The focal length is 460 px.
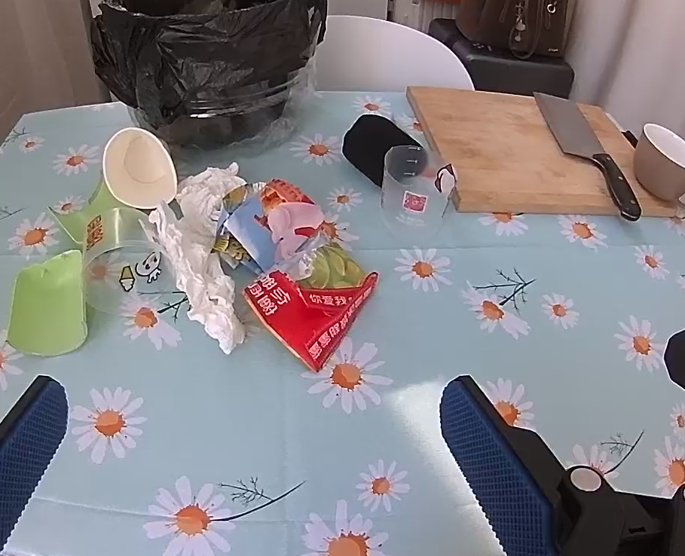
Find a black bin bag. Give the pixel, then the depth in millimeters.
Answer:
[208,40], 364 millimeters

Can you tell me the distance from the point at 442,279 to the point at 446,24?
1.04 meters

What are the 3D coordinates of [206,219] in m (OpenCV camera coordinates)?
(-0.122, -0.052, 0.402)

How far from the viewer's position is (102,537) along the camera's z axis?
24.8 cm

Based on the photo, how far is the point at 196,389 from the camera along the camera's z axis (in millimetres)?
331

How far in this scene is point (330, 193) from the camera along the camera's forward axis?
19.13 inches

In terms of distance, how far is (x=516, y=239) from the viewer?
0.47 m

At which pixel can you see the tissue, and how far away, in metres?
(204,266), 0.364 metres

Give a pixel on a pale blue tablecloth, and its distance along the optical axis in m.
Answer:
(253, 439), 0.312 m

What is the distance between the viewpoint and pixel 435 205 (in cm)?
40.9

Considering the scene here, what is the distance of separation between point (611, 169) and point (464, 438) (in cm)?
55.3

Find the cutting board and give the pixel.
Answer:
(517, 160)

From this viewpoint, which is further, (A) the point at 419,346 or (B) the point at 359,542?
(A) the point at 419,346

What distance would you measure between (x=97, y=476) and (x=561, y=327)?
0.41 metres

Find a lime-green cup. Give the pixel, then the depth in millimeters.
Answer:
(47, 305), 329 millimeters

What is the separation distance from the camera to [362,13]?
1.37 meters

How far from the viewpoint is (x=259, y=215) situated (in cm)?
39.8

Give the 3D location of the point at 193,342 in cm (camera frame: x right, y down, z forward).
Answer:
(-11.8, 5.3, 35.6)

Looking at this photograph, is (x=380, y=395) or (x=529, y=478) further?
(x=380, y=395)

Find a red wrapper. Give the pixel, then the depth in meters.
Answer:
[310,311], 0.368 meters

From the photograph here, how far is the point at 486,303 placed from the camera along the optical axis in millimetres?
411

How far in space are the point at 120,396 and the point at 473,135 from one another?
49.3 centimetres

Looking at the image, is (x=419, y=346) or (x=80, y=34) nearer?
(x=419, y=346)
